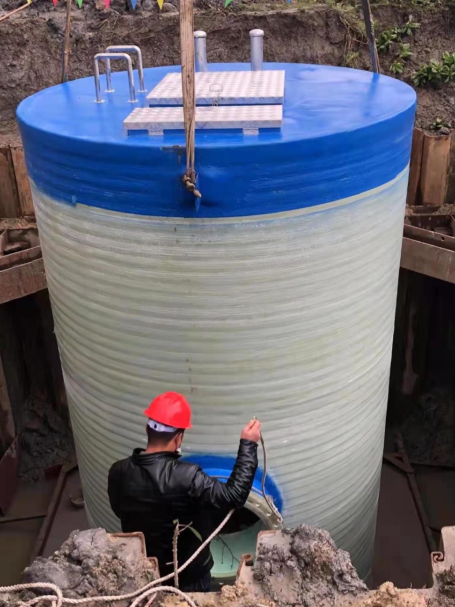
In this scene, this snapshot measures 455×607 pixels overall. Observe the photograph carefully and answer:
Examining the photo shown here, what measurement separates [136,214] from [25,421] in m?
5.70

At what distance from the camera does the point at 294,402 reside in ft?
13.7

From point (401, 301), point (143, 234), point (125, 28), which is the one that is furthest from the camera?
point (125, 28)

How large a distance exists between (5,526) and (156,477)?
16.2ft

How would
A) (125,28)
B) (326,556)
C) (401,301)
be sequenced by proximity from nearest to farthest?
(326,556)
(401,301)
(125,28)

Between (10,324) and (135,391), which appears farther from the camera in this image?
(10,324)

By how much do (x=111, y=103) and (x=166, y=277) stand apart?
155 centimetres

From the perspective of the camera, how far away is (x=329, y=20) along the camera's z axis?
14997 millimetres

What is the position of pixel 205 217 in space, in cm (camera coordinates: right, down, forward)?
(-12, -49, 350)

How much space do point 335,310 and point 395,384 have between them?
4654mm

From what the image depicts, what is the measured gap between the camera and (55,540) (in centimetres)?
709

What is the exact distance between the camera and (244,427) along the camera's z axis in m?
4.17

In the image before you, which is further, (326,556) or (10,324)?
(10,324)

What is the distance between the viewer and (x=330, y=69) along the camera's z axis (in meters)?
5.45

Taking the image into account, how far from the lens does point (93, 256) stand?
3.90 m

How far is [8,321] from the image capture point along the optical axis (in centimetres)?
793

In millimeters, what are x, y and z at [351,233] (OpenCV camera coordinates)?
(769, -437, 3827)

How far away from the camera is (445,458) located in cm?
797

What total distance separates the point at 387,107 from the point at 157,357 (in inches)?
86.5

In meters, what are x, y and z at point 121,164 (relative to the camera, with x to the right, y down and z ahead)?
(-0.59, -0.78, 3.46)

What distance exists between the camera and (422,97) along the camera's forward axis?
13.9m

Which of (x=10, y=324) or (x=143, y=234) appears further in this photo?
(x=10, y=324)

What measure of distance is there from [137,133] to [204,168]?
0.55 meters
